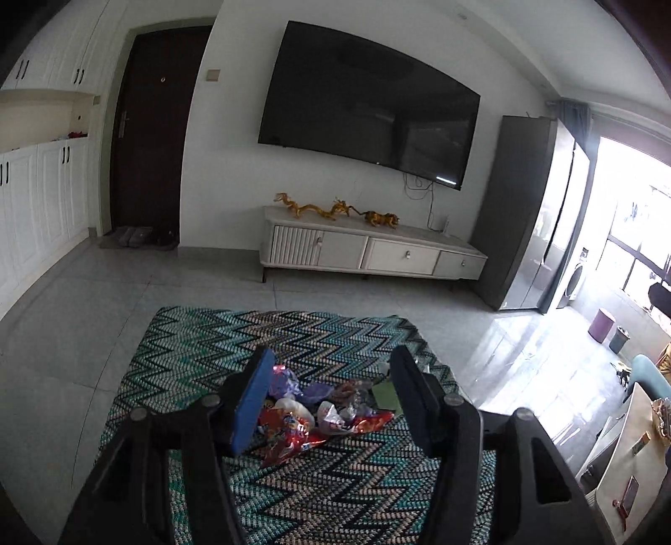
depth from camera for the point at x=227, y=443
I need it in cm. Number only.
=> 6
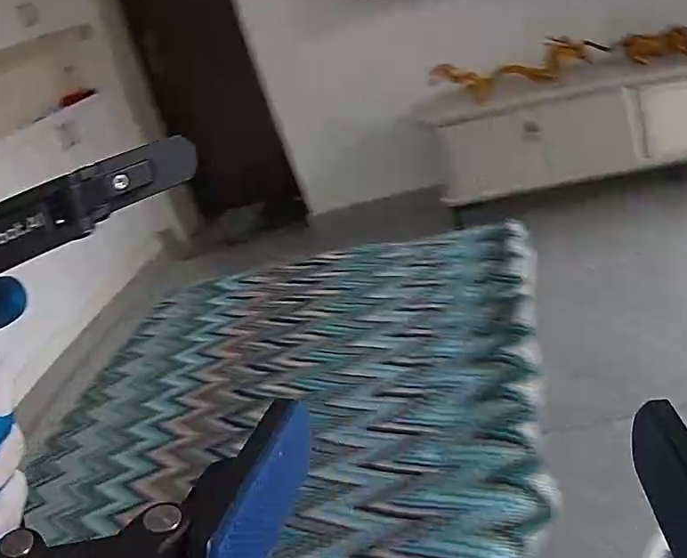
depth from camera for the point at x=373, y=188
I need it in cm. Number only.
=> 208
